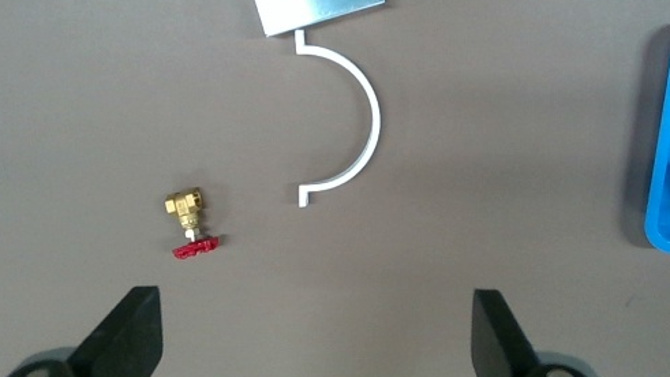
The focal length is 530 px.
Please report the up or down distance, in the wrist camera image, between the gripper's pointing line and the white curved bracket at (x=304, y=49). Reply in plain English.

Move 100 mm up.

Please report the distance between the lens and the white curved bracket at (x=304, y=49). Reply in plain English.

I'd estimate 576 mm.

Which direction and how far sideways to align the fingertips with the white curved bracket at (x=304, y=49)? Reply in plain English.

My estimate is 39 mm left.

